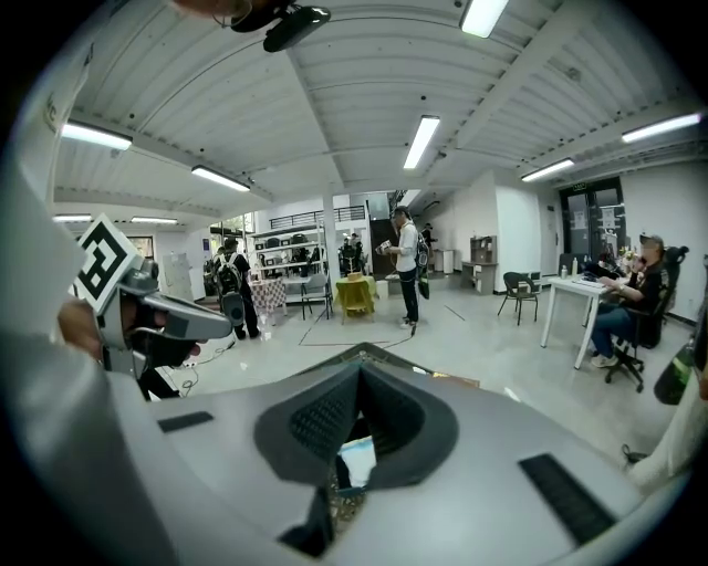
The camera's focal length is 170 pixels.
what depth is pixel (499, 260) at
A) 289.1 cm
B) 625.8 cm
A)
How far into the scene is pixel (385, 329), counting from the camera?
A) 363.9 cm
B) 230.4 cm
B)
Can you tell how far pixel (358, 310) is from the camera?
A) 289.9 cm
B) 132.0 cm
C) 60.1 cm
A)
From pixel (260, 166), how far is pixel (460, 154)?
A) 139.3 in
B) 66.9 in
A)
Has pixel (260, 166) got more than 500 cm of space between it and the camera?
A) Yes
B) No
B)
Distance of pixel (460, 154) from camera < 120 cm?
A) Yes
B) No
B)
